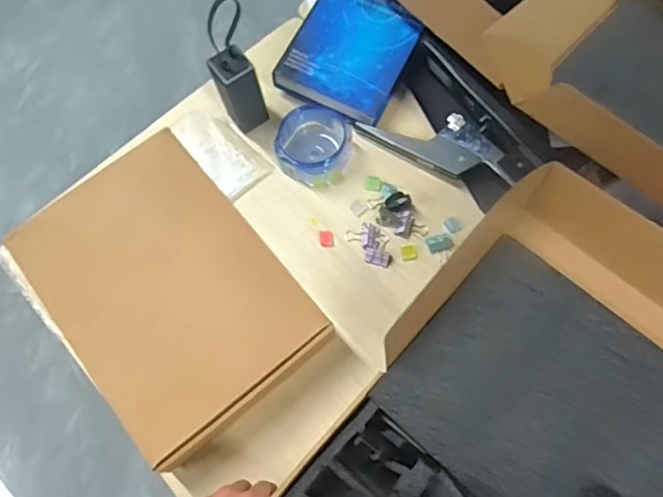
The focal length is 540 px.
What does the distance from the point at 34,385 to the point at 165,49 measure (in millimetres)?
1063

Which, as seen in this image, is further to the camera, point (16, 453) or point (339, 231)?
point (16, 453)

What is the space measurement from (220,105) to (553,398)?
0.633 metres

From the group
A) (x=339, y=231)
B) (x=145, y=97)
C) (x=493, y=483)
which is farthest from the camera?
(x=145, y=97)

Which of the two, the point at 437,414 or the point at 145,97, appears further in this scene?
the point at 145,97

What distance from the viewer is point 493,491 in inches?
22.54

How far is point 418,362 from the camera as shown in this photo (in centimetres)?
61.6

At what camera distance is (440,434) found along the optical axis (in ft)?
1.963

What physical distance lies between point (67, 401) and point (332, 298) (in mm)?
1029

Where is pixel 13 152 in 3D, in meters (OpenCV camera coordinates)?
(-0.939, -0.283, 1.619)

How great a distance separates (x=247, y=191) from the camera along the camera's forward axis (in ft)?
2.655

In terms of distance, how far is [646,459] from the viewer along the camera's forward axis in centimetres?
55.7

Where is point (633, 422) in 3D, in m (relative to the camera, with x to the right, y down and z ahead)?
(0.316, 0.182, 0.567)

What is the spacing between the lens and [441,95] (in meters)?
0.820

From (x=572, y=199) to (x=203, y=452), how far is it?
0.530 meters

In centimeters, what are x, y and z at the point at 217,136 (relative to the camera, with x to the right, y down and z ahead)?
(-17.3, -17.0, 82.7)

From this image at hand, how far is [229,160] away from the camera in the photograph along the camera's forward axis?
81.0cm

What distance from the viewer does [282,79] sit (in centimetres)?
81.7

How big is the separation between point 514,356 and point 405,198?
27.2 centimetres

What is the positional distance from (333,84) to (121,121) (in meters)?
1.105

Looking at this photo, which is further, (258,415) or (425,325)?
(258,415)

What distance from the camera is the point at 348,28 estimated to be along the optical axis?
2.717 ft

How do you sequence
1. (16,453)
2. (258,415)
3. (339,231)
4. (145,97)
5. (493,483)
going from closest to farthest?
(493,483), (258,415), (339,231), (16,453), (145,97)
